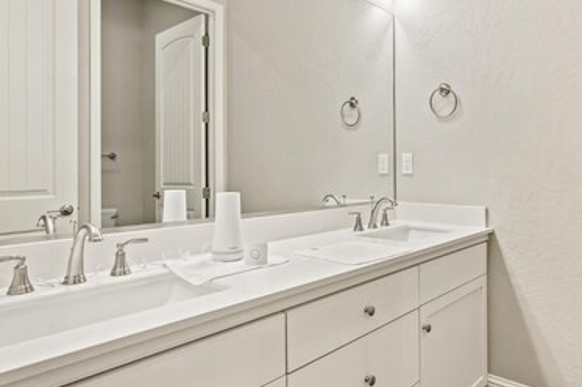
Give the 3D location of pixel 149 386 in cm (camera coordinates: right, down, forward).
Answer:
(-23, 33, 84)

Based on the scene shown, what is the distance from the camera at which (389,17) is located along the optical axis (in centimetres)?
219

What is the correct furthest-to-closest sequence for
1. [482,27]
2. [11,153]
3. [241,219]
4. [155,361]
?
[482,27] → [241,219] → [11,153] → [155,361]

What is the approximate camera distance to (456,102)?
1949 millimetres

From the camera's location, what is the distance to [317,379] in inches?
44.1

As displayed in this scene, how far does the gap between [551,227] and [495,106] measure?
1.85ft

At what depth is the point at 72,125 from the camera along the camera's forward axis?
4.08ft

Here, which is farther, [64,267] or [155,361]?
[64,267]

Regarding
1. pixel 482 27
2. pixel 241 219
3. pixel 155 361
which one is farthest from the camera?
pixel 482 27

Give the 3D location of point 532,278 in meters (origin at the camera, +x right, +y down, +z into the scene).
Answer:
(1.02, 0.36, 1.74)

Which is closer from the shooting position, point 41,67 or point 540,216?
point 41,67

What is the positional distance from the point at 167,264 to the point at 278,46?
0.91 meters

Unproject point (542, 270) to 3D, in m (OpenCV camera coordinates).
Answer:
(1.04, 0.32, 1.71)

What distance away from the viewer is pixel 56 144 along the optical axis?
48.3 inches

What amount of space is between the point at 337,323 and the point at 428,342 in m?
0.51

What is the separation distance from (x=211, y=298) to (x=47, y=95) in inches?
26.3

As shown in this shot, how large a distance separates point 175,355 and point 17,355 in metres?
0.23

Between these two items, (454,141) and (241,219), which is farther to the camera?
(454,141)

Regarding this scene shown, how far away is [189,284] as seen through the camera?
115cm

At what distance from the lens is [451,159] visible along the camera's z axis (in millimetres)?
1989

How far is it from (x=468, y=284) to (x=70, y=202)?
4.62 ft

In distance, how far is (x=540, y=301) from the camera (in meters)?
1.72

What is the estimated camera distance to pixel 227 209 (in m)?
1.37
